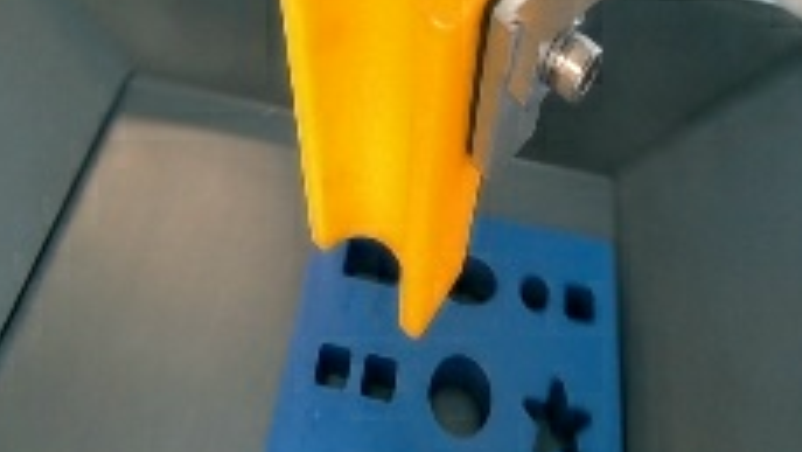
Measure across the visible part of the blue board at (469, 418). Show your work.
Actual size ~ 23.0 cm
Endpoints: (274, 418), (618, 418)
Size in the image = 618 - 274 = 344 px
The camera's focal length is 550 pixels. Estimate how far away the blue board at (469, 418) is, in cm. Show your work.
Depth = focal length * actual size / size in the image = 550 * 23.0 / 344 = 36.8 cm
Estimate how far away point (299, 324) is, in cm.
39.2
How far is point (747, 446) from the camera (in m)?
0.34
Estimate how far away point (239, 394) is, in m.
0.42
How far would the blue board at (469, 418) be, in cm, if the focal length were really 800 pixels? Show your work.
Depth = focal length * actual size / size in the image = 800 * 23.0 / 344 = 53.5 cm
